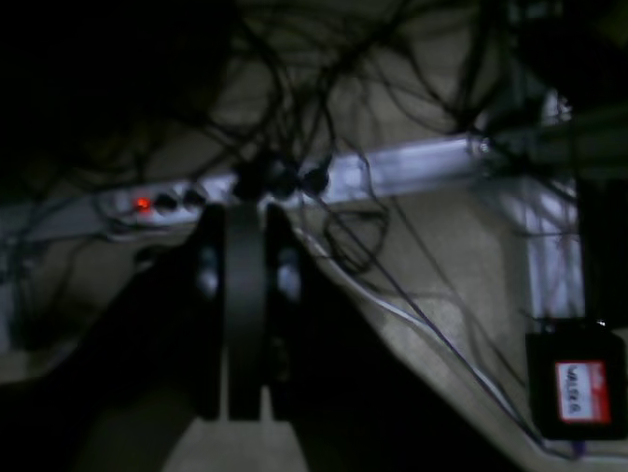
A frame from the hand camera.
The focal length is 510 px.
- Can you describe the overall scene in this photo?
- A dark scene shows a tangle of cables around a long pale strip with several plugs in it and a glowing red light. A black box with a red and white label sits at the lower right, and the dark shape of a gripper reaches in from the bottom.
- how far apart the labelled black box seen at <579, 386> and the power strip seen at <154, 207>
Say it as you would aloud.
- Five hundred seventy-eight millimetres
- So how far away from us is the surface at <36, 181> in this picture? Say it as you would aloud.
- Seven hundred forty-four millimetres
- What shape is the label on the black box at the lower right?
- The label is rectangular.
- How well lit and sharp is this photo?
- Very dim and rather blurry.
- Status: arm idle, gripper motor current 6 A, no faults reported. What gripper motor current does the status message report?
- 6 A
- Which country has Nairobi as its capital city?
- Nairobi is the capital of Kenya.
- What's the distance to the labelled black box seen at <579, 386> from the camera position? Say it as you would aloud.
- Six hundred seventy millimetres
